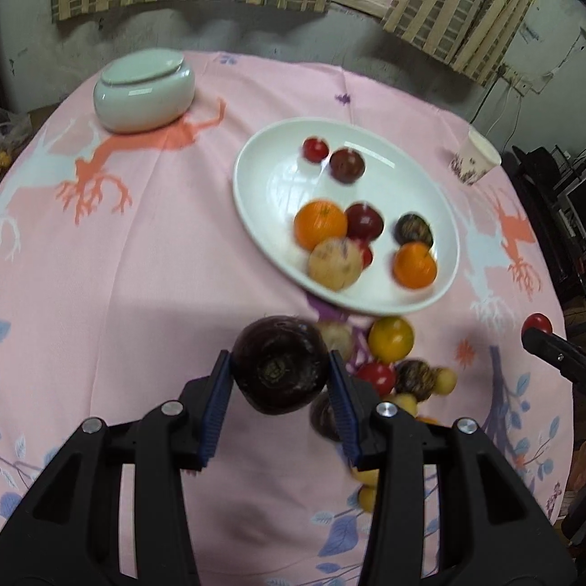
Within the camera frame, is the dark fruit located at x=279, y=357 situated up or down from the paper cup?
down
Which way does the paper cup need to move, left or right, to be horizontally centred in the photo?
left
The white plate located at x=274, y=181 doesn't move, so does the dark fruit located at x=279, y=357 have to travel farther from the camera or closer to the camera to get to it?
farther
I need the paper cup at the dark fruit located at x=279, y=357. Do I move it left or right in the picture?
left
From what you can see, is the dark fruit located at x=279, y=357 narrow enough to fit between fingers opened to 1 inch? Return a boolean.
false
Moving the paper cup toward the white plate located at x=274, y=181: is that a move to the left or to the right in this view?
left
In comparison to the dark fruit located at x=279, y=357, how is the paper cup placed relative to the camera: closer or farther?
farther
